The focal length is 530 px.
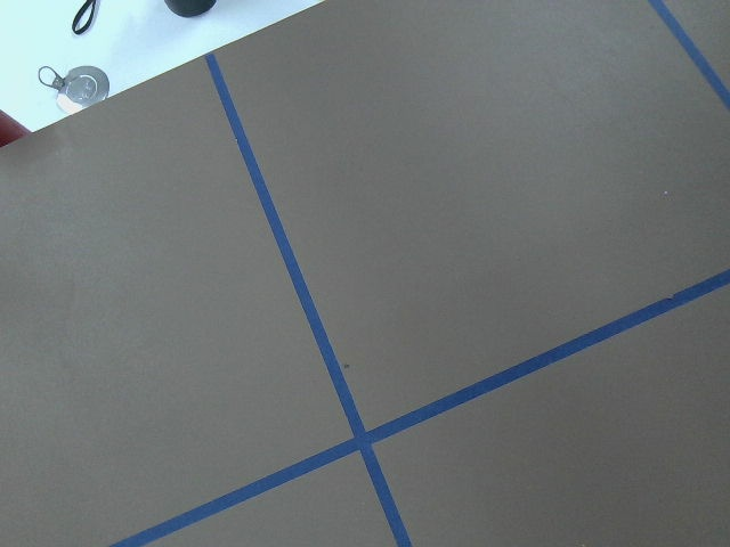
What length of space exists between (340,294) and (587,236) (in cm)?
21.3

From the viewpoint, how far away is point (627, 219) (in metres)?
0.442

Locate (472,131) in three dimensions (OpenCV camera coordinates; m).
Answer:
(0.097, -0.130, 0.478)

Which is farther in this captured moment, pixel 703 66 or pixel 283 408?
pixel 703 66

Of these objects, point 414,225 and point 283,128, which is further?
point 283,128

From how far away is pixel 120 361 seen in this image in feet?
1.522

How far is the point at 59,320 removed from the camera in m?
0.480

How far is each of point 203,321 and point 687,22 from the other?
0.514 m

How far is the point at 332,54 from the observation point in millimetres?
516

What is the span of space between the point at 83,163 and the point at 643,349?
533 mm

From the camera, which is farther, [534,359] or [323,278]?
[323,278]

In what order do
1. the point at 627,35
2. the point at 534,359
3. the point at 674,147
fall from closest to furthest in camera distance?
the point at 534,359
the point at 674,147
the point at 627,35

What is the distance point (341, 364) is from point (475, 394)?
11.1cm

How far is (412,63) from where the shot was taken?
1.649ft

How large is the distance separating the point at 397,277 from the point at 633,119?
0.250m

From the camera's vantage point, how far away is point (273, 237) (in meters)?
0.476

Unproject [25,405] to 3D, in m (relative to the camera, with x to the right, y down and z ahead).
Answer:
(-0.298, 0.114, 0.464)

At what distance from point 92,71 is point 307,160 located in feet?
1.226

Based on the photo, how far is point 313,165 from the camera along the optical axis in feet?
1.603

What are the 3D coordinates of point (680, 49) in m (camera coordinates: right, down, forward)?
(0.284, -0.204, 0.474)

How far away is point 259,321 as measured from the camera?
45.8 cm

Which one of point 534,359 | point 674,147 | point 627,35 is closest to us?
point 534,359

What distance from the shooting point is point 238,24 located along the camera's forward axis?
0.664m
